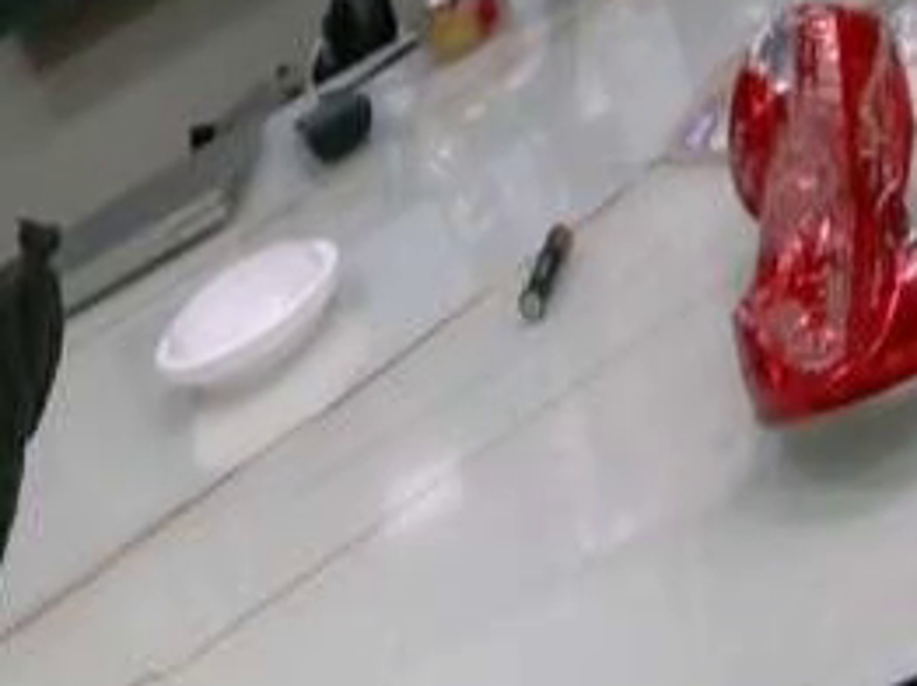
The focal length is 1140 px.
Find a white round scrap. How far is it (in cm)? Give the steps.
Pixel: (246, 309)
Edges: (159, 362), (338, 273)
Span in pixels = √((338 − 159)² + (362 − 273)²) = 200 px
True span ≈ 9.2 cm
Depth = focal length × true span / span in pixels = 1140 × 9.2 / 200 = 52.4 cm
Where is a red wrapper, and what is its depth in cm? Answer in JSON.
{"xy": [838, 211], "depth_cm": 29.5}
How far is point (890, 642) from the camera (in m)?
0.234
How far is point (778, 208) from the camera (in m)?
0.305
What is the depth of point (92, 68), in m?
2.571
